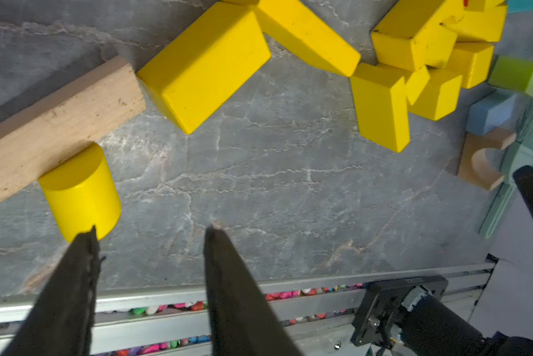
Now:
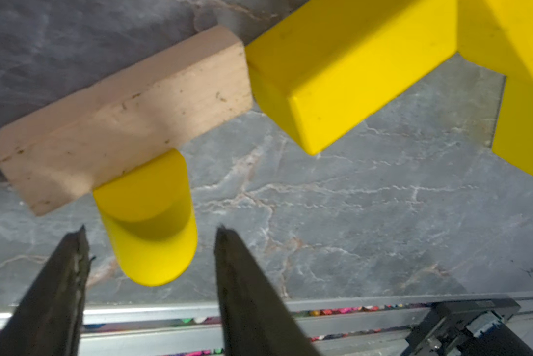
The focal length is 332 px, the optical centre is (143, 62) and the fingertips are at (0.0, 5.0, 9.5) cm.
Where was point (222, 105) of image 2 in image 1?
[124, 108]
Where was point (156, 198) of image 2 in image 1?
[84, 182]
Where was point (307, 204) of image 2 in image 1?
[219, 189]
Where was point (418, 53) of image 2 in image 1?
[243, 59]
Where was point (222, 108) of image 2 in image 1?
[124, 110]
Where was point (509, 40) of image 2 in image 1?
[308, 46]
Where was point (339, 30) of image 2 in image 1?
[191, 50]
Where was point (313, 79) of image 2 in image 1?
[174, 81]
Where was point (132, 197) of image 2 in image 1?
[67, 183]
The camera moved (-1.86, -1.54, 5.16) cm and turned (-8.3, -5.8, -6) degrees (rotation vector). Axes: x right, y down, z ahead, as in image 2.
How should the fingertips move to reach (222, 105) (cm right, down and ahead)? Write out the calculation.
Match in image 1: (124, 108)
Lens distortion: small
Corrected for the turn = (124, 108) rotated by (8.3, 5.8, 6) degrees = (156, 59)
Parallax in x = 156 - 222 = -66 px
Pixels from centre = 156 - 143 = 13 px
Depth = (focal length * move right - pixels from centre * move ahead) / parallax = (332 * (-1.86) - 13 * 5.16) / (-66) = (-617.52 - 67.08) / (-66) = -684.6 / (-66) = 10.4 cm
Right of the camera = (x - centre x) * depth / focal length = (222 - 143) * 10.4 / 332 = 2.5 cm
Down from the camera = (y - centre y) * depth / focal length = (105 - 62) * 10.4 / 332 = 1.3 cm
From the fingertips = (right, down, depth) - fingertips = (2.5, 1.3, 10.4) - (0.0, 5.0, 9.5) = (2.5, -3.7, 0.9) cm
Is that point where the fingertips would close? no
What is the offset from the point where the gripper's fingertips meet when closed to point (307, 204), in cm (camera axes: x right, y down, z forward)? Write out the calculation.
Match in image 1: (219, 189)
Lens distortion: small
Corrected for the turn = (219, 189) rotated by (8.3, 5.8, 6) degrees = (240, 148)
Parallax in x = 240 - 307 = -67 px
Pixels from centre = 240 - 143 = 97 px
Depth = (focal length * move right - pixels from centre * move ahead) / parallax = (332 * (-1.86) - 97 * 5.16) / (-67) = (-617.52 - 500.52) / (-67) = -1118.04 / (-67) = 16.7 cm
Right of the camera ≈ 8.3 cm
Down from the camera ≈ 6.7 cm
From the fingertips = (right, down, depth) - fingertips = (8.3, 6.7, 16.7) - (0.0, 5.0, 9.5) = (8.3, 1.7, 7.2) cm
Is that point where the fingertips would close? no
